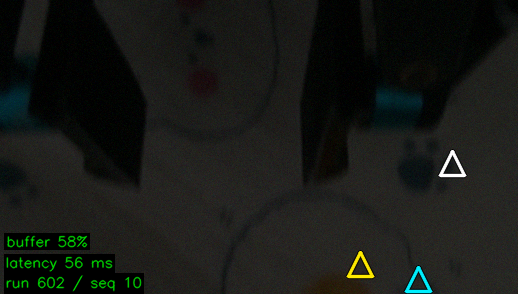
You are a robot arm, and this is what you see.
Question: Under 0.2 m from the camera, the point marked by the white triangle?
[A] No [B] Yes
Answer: [B]

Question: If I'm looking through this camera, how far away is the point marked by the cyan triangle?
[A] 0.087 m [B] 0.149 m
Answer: [B]

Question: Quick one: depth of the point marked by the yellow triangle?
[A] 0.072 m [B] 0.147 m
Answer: [B]

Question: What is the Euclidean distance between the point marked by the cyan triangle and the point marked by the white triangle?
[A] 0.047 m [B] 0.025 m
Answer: [A]

